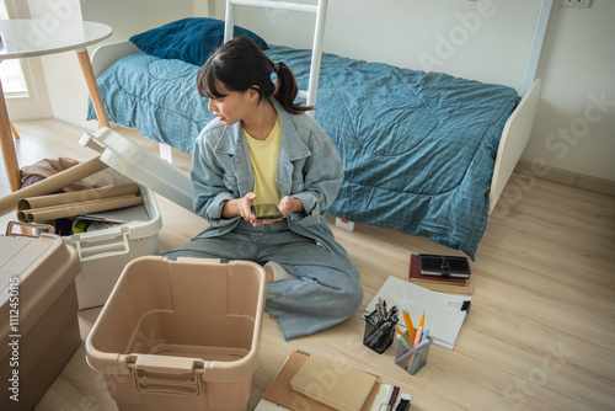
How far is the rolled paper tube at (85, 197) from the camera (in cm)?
156.5
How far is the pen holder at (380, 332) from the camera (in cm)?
136.8
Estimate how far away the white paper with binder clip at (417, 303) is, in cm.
155.7
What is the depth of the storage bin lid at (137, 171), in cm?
151.5
